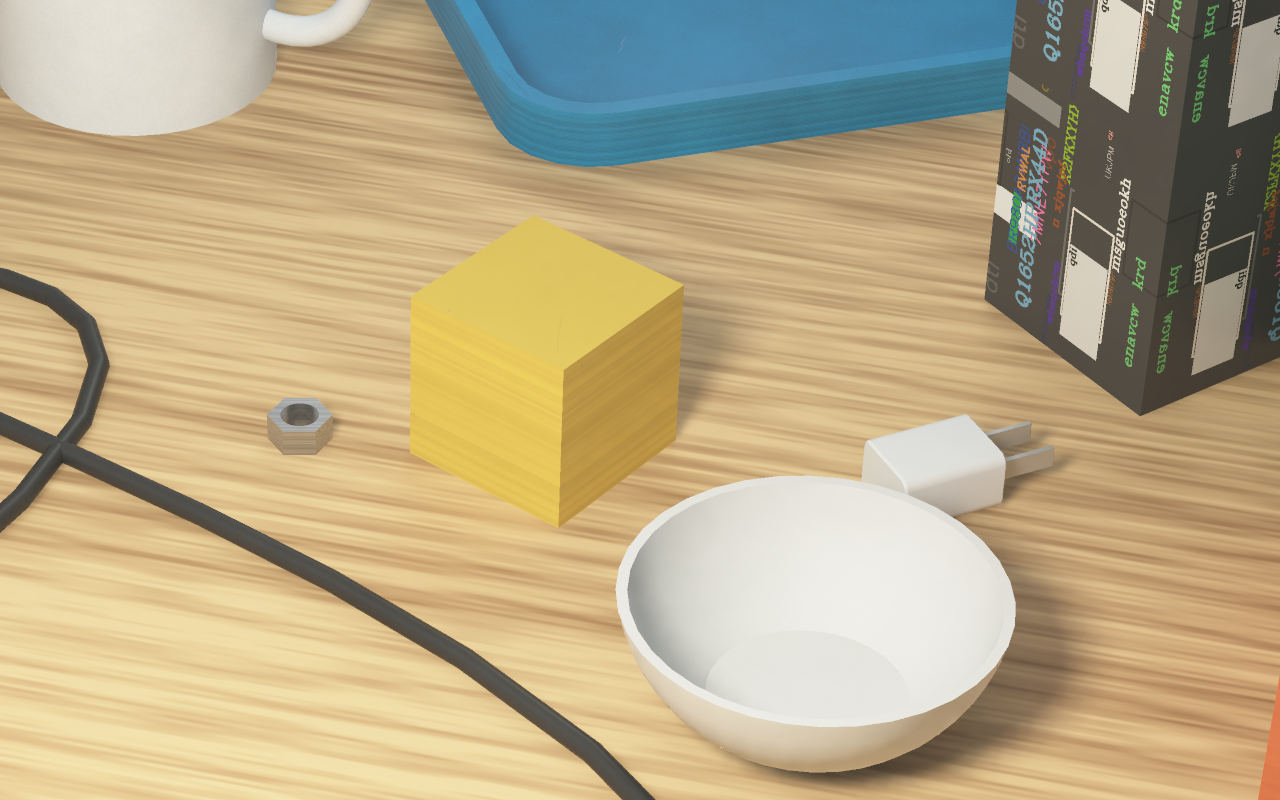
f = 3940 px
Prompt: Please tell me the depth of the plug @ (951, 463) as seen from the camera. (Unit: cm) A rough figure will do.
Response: 109 centimetres

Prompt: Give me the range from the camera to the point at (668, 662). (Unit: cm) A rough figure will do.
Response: 103 centimetres

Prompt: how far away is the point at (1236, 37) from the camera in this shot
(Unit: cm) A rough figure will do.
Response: 108 centimetres

